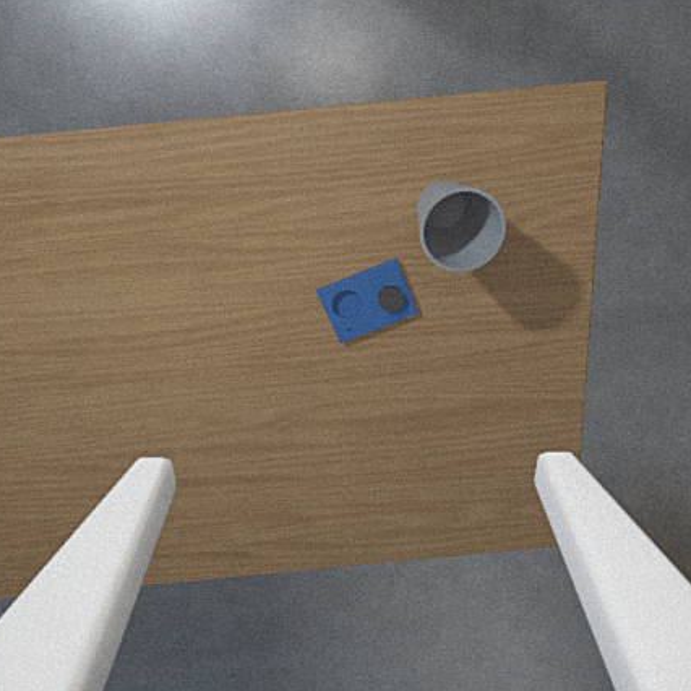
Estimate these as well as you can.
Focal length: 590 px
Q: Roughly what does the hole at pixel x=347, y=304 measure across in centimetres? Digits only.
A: 3.0
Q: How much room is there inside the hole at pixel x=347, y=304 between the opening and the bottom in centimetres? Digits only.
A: 0.7
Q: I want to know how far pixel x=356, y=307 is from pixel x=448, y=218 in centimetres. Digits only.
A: 12.5
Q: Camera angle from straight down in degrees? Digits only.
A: 25
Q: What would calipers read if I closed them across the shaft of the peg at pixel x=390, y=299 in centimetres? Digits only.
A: 2.5
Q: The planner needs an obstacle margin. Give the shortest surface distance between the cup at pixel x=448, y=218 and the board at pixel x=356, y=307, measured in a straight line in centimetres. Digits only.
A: 4.1
